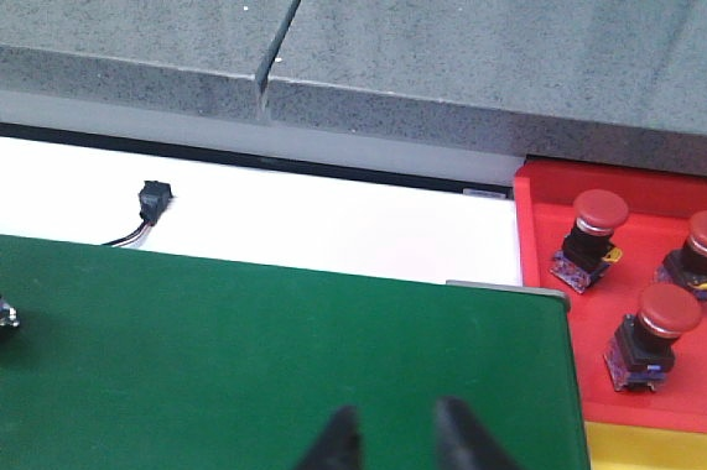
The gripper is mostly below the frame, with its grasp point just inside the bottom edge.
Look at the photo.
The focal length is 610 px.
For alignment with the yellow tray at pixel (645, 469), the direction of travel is right.
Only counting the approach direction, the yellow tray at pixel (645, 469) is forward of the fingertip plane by 0.220 metres.
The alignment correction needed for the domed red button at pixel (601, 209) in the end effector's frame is 0.140 metres right and 0.031 metres down.
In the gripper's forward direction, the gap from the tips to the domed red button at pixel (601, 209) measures 0.320 metres.
